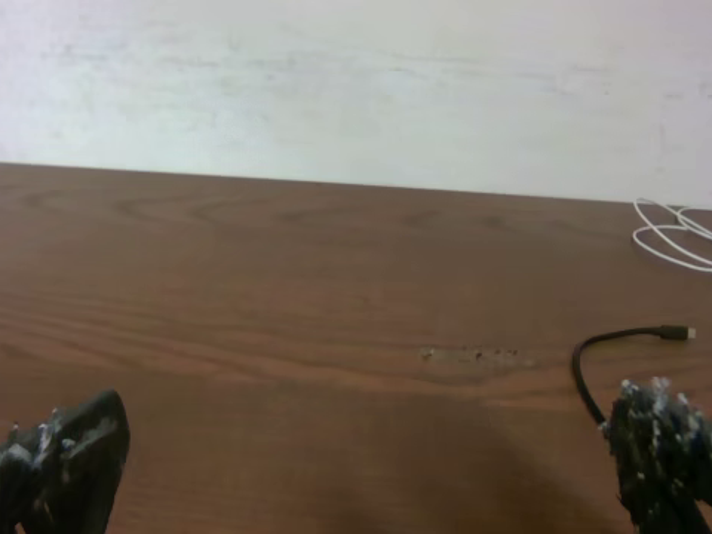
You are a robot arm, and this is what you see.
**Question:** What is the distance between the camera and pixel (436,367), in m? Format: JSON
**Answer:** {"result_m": 0.343}

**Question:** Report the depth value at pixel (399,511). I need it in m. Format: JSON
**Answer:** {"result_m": 0.253}

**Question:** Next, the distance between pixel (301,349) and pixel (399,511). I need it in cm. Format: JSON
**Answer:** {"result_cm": 13.9}

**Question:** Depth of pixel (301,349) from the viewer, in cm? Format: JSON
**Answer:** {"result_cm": 35.7}

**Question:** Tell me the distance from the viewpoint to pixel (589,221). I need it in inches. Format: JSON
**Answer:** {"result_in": 21.4}

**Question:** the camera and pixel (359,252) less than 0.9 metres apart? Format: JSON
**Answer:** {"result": true}

